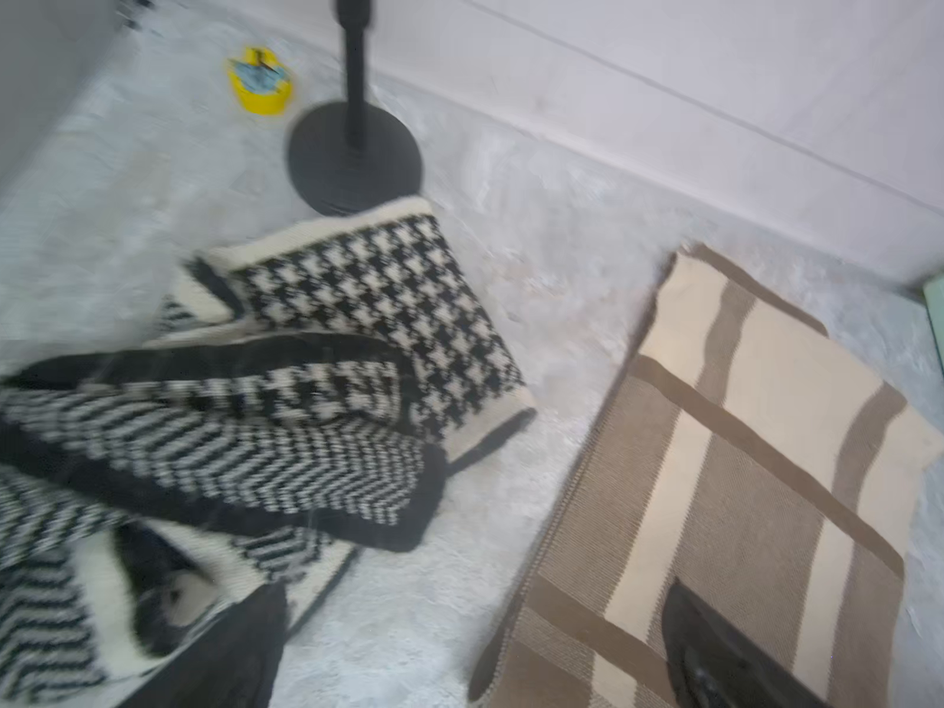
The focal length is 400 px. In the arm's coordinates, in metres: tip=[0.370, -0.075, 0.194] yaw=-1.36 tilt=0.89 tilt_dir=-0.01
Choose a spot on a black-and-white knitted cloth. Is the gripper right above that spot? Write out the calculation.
Black-and-white knitted cloth: pixel (179, 473)
Going straight down, the gripper lands at: (408, 558)
Offset right in the picture: about -0.114 m
Offset up in the picture: about 0.038 m
Picture right, in the arm's axes = (cos(yaw), sin(yaw)) = (cos(-1.36), sin(-1.36)) = (0.209, -0.978)
Picture up, in the arm's axes = (-sin(yaw), cos(yaw)) = (0.978, 0.209)
Move = offset right * picture right + offset up * picture up = -0.114 * (0.209, -0.978) + 0.038 * (0.978, 0.209) = (0.013, 0.119) m
Goal = tip + move = (0.370, -0.075) + (0.013, 0.119) = (0.383, 0.044) m
Length of the move = sqrt(0.013^2 + 0.119^2) = 0.120 m
Lined up (within 0.02 m)? 0.120 >= 0.02, so no
